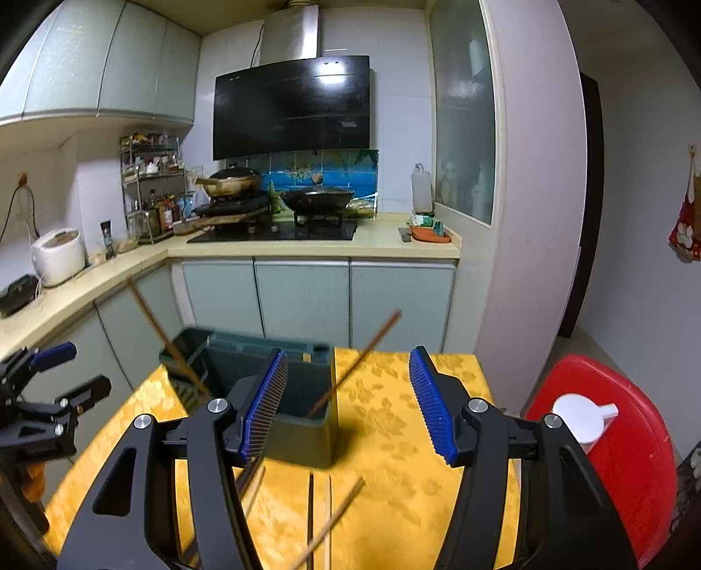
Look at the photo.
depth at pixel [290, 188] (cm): 140.3
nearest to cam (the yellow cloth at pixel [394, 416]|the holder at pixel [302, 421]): holder
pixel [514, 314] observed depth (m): 0.682
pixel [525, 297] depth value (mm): 658
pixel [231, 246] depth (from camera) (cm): 96.5
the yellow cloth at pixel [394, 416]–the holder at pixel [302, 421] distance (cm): 19.1
